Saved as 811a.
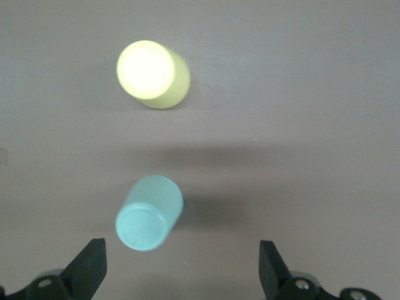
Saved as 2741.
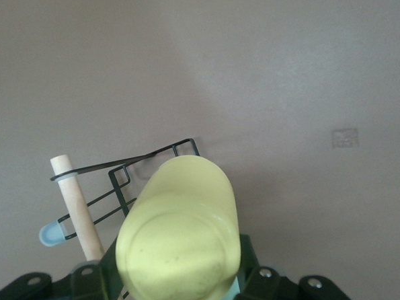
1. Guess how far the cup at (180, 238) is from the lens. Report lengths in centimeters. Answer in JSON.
{"result_cm": 11.6}
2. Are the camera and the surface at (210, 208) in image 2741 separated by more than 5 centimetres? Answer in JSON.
{"result": true}
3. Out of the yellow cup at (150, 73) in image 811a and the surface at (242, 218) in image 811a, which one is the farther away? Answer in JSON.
{"result": "surface at (242, 218) in image 811a"}
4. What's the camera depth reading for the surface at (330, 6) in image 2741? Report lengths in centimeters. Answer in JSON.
{"result_cm": 30.5}
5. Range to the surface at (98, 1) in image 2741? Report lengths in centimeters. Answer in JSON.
{"result_cm": 37.0}
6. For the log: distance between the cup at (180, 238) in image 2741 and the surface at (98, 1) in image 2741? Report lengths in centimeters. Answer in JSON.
{"result_cm": 38.2}
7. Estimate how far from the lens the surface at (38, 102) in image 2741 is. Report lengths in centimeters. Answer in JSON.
{"result_cm": 40.2}
